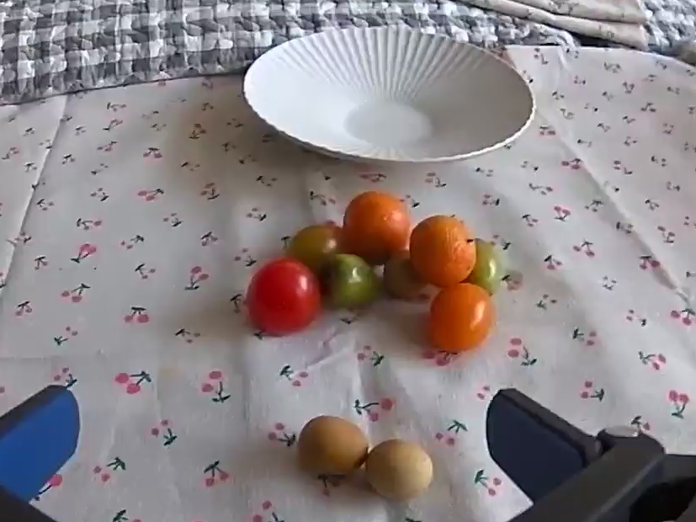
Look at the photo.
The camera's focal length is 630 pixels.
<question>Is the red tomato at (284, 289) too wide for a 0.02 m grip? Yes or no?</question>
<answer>Yes</answer>
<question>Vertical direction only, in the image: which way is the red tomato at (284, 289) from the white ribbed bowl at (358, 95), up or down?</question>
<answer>down</answer>
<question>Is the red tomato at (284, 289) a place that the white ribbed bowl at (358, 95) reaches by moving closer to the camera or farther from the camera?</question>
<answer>closer</answer>
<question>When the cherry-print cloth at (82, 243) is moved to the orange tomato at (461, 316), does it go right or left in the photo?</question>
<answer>right</answer>
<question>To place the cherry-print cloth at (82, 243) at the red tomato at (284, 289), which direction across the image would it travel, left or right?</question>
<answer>right</answer>
